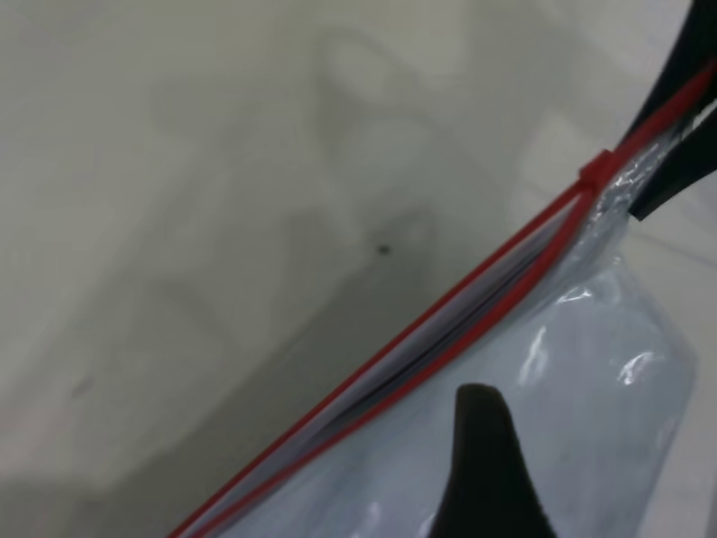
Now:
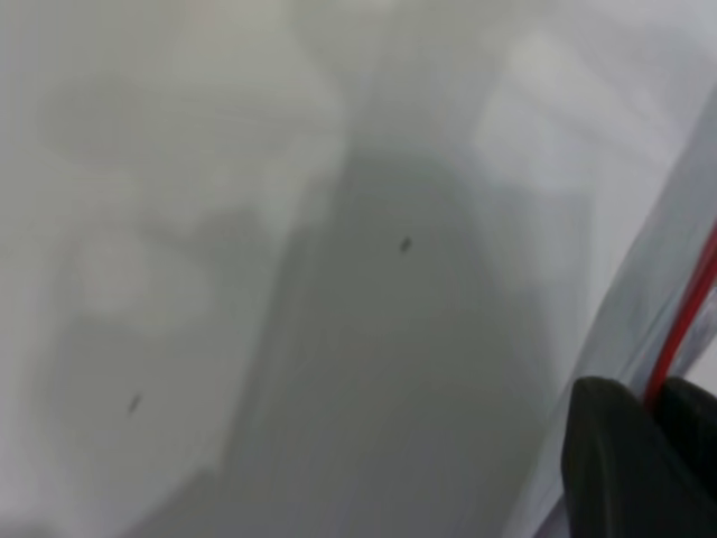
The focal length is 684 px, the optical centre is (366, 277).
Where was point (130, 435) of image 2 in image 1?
[65, 427]
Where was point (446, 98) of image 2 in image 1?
[429, 122]
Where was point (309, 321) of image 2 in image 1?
[259, 331]
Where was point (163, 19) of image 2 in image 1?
[145, 36]
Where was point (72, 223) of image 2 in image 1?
[33, 224]
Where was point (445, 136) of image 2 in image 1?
[423, 159]
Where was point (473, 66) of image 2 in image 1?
[462, 92]
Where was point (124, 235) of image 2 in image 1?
[83, 239]
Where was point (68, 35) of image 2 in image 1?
[51, 48]
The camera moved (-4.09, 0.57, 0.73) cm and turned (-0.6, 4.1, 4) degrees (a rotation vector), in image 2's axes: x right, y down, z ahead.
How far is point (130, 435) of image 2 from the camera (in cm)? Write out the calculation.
In image 1: (65, 427)
Lens distortion: small
Corrected for the turn = (65, 427) rotated by (0.6, -4.1, -4) degrees = (17, 448)
Disparity in x = 17 - 130 = -113 px
Pixels from centre = 17 - 366 = -349 px
Depth = (focal length * move right - pixels from centre * move ahead) / disparity = (684 * (-4.09) - (-349) * 0.73) / (-113) = (-2797.56 - (-254.77)) / (-113) = -2542.79 / (-113) = 22.5 cm
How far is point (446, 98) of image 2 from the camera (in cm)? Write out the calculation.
In image 1: (429, 122)
Lens distortion: small
Corrected for the turn = (429, 122) rotated by (0.6, -4.1, -4) degrees = (369, 113)
Disparity in x = 369 - 446 = -77 px
Pixels from centre = 369 - 366 = 3 px
Depth = (focal length * move right - pixels from centre * move ahead) / disparity = (684 * (-4.09) - 3 * 0.73) / (-77) = (-2797.56 - 2.19) / (-77) = -2799.75 / (-77) = 36.4 cm
